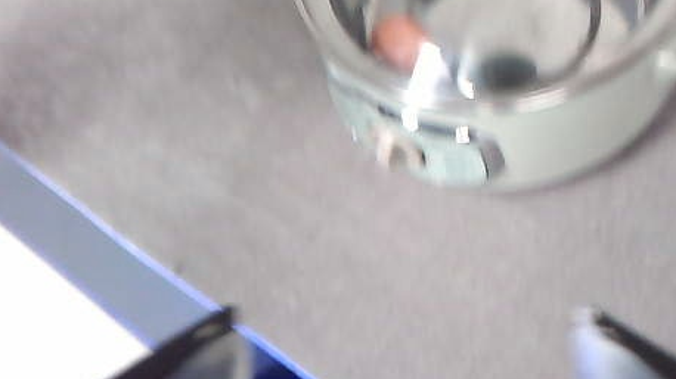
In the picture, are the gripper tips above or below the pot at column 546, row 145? below
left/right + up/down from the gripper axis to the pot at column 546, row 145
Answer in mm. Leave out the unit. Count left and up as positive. (-79, -39)
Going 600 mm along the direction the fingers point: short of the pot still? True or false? false
